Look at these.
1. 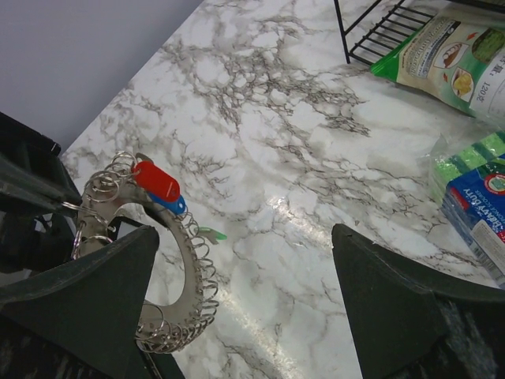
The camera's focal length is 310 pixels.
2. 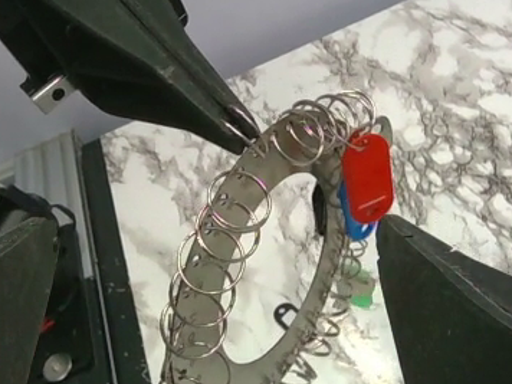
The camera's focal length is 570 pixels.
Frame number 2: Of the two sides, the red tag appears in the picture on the right.
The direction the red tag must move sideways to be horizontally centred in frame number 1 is right.
